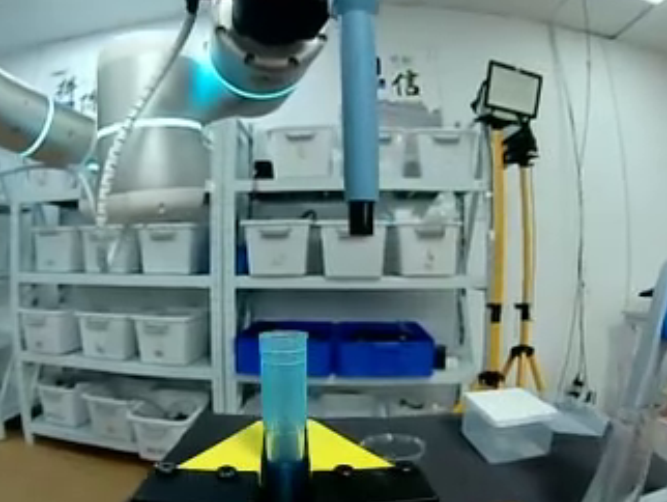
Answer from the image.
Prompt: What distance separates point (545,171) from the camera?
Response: About 2.4 metres

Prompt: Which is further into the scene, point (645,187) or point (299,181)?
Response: Point (645,187)

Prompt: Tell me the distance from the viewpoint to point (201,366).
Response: About 1.9 metres

